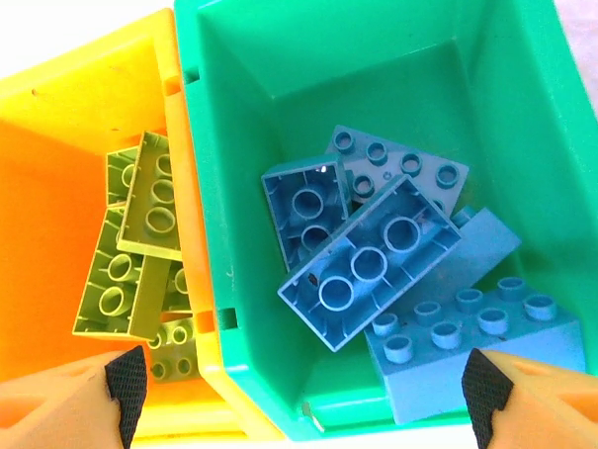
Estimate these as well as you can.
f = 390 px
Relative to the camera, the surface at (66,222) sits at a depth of 20.0 centimeters.
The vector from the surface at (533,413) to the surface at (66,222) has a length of 21.1 centimeters.
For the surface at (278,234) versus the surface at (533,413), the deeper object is the surface at (278,234).
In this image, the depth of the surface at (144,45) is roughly 15.6 centimeters.
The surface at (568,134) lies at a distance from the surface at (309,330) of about 12.1 centimeters.
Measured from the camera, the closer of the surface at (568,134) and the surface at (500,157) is the surface at (568,134).
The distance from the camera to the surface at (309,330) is 17.4 centimeters.
